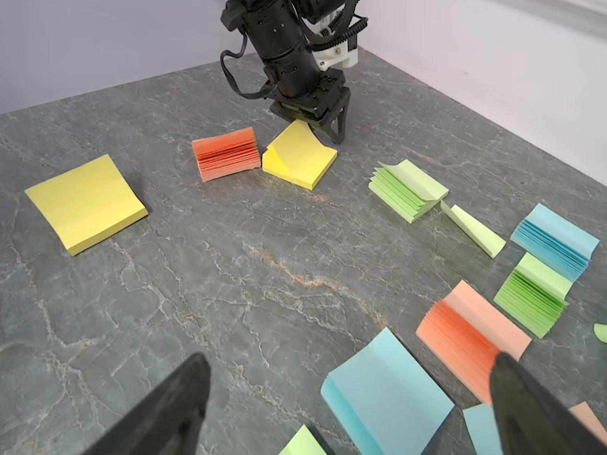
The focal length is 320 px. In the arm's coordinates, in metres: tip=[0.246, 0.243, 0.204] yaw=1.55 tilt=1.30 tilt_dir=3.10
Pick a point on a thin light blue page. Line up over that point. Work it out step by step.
Thin light blue page: at (403, 407)
Spot straight below the gripper: below the image
Gap right in the image ≈ 0.055 m
Gap up in the image ≈ 0.042 m
Image right, in the arm's axes = (cos(yaw), sin(yaw)) = (cos(1.55), sin(1.55)) = (0.021, 1.000)
Image up, in the arm's axes = (-sin(yaw), cos(yaw)) = (-1.000, 0.021)
Move = gap right · image right + gap up · image up = 0.055 · (0.021, 1.000) + 0.042 · (-1.000, 0.021) = (-0.041, 0.056) m
Goal = tip + move = (0.246, 0.243) + (-0.041, 0.056) = (0.205, 0.299) m
Length of the move = √((-0.041)² + 0.056²) = 0.069 m
Lined up before moving (within 0.02 m)? 0.069 ≥ 0.02, so no
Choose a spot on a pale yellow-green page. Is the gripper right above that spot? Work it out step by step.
Pale yellow-green page: at (86, 201)
Spot straight below the gripper: below the image
Gap right in the image ≈ -0.271 m
Gap up in the image ≈ 0.208 m
Image right, in the arm's axes = (cos(yaw), sin(yaw)) = (cos(1.55), sin(1.55)) = (0.021, 1.000)
Image up, in the arm's axes = (-sin(yaw), cos(yaw)) = (-1.000, 0.021)
Move = gap right · image right + gap up · image up = -0.271 · (0.021, 1.000) + 0.208 · (-1.000, 0.021) = (-0.214, -0.267) m
Goal = tip + move = (0.246, 0.243) + (-0.214, -0.267) = (0.032, -0.024) m
Length of the move = √((-0.214)² + (-0.267)²) = 0.342 m
Lined up (within 0.02 m)? 0.342 ≥ 0.02, so no
